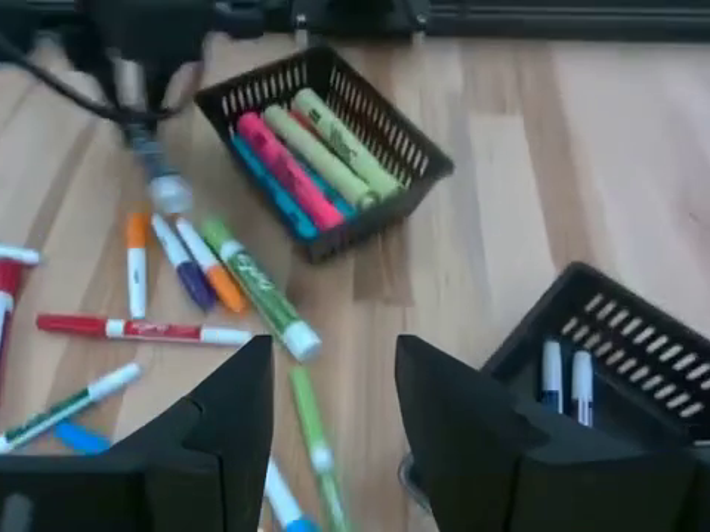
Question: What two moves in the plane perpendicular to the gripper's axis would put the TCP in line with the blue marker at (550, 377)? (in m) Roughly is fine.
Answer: Right: 0.14 meters and down: 0.09 meters

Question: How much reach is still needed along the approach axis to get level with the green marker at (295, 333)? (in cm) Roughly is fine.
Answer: 15 centimeters

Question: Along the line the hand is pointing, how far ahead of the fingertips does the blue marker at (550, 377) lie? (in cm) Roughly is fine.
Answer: 13 centimeters

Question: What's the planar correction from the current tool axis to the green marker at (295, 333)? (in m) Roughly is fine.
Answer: Left: 0.01 meters and down: 0.08 meters

